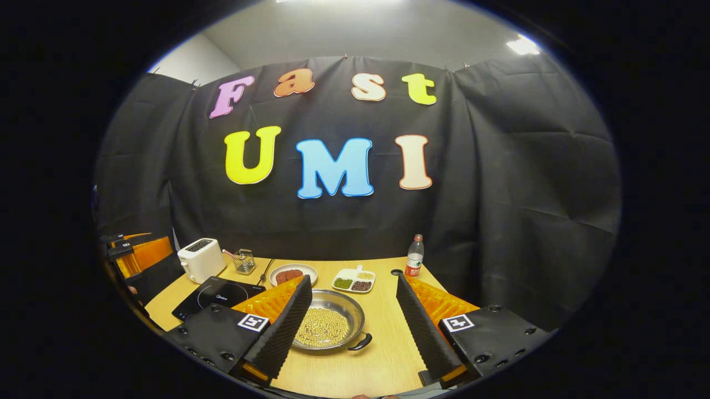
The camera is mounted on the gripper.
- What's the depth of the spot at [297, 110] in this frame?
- It's 72.1 cm away.
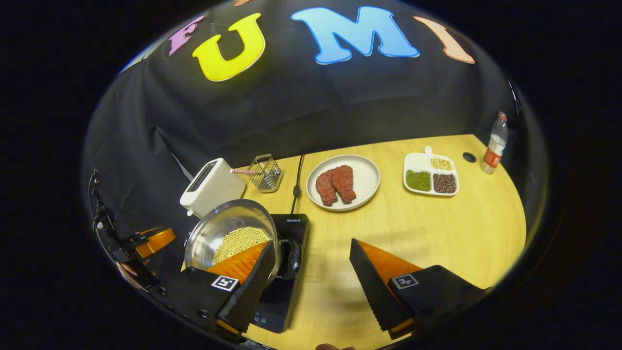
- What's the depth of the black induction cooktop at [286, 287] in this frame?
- It's 20.9 cm away.
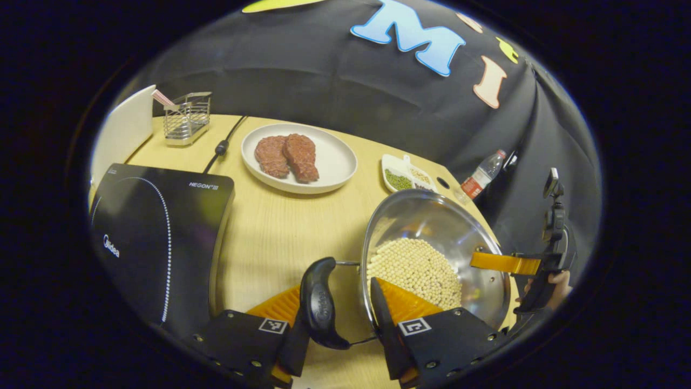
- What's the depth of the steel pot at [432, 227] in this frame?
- It's 25.5 cm away.
